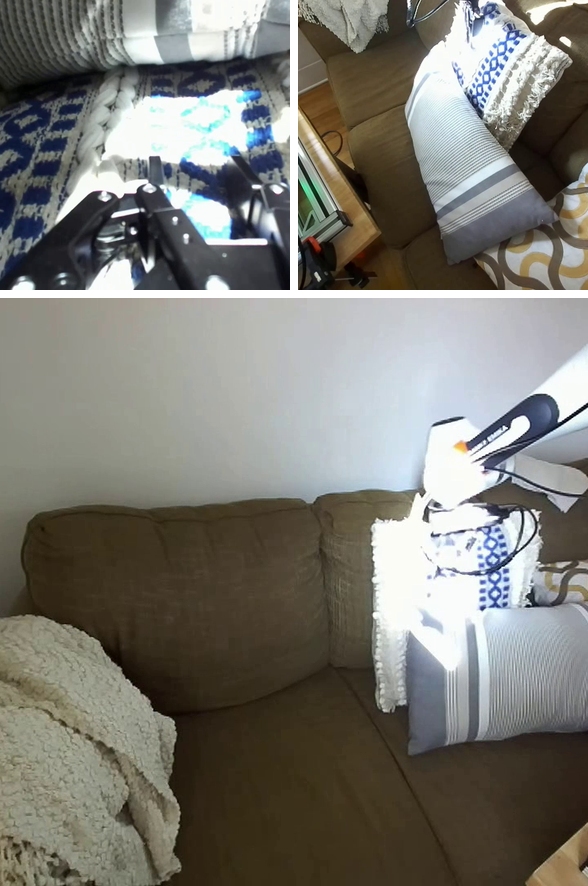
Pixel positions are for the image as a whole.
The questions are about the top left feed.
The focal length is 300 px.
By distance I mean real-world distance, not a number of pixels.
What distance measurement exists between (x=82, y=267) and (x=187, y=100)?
0.504ft

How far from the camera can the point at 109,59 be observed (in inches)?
9.10

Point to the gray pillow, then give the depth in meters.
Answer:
(74, 36), 0.208 meters

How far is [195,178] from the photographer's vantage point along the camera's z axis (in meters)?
0.165

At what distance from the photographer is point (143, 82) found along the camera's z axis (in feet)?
0.826

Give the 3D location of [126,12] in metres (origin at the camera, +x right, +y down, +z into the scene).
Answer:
(-0.013, -0.087, 0.196)

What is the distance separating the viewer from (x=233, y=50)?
0.686ft

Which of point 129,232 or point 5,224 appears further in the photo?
point 5,224

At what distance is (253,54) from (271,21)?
2.8 centimetres

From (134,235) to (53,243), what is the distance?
3.8cm

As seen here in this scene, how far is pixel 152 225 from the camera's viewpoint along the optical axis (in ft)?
0.322

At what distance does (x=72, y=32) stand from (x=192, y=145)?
0.115m

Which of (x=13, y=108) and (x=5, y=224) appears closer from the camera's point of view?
(x=5, y=224)

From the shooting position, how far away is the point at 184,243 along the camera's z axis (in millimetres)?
86

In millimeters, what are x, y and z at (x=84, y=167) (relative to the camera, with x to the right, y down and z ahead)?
(-37, 14, 179)

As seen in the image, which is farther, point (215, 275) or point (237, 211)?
point (237, 211)

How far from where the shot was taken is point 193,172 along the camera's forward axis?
0.554 feet

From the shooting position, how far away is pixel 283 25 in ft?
0.595
